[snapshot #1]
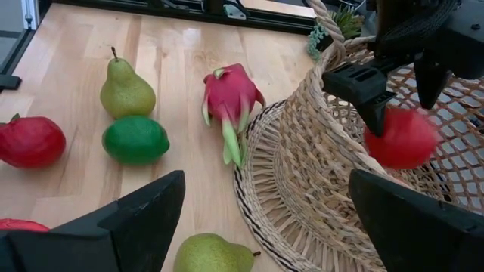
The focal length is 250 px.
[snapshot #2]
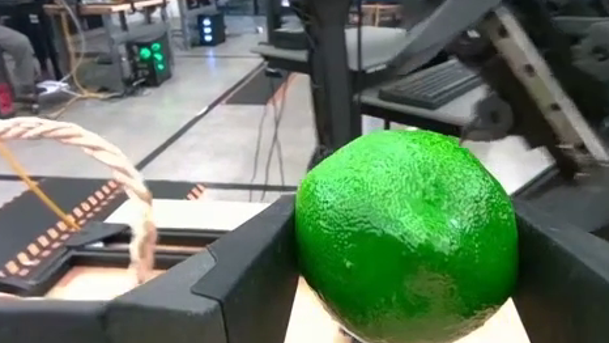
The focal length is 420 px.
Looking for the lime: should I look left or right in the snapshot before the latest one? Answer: Left.
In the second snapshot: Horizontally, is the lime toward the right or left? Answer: Right.
